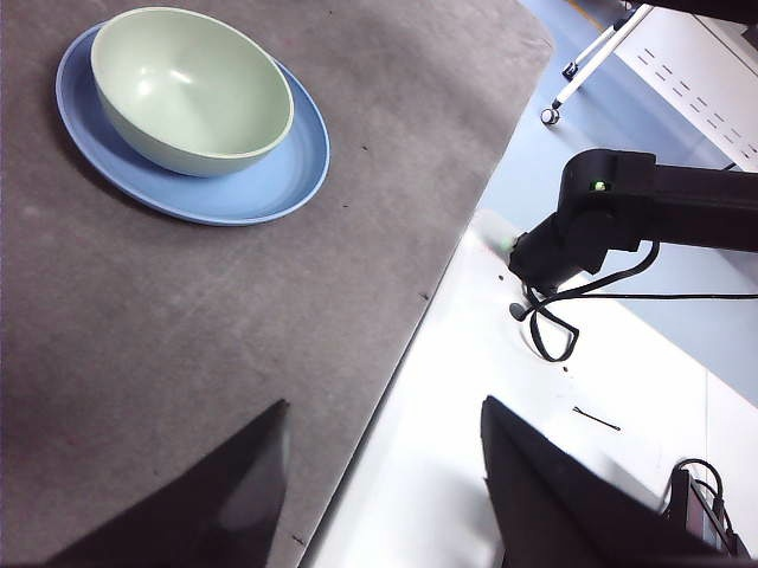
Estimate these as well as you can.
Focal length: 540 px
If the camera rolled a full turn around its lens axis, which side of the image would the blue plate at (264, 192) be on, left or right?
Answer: left
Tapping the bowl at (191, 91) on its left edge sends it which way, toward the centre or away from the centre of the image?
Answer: toward the centre
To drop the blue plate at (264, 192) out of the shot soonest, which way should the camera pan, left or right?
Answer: right
